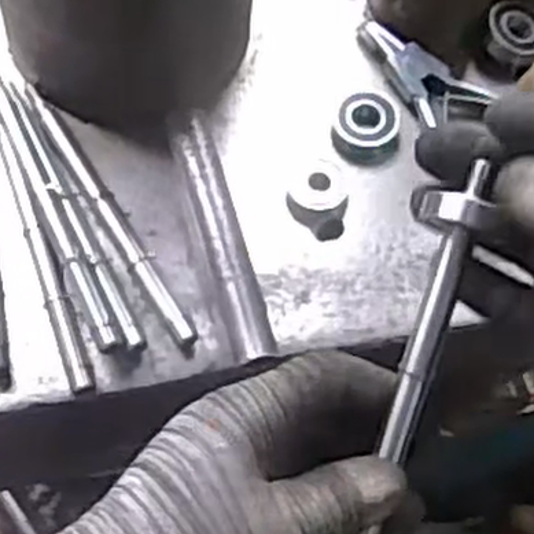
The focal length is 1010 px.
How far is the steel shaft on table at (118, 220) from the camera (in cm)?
50.3
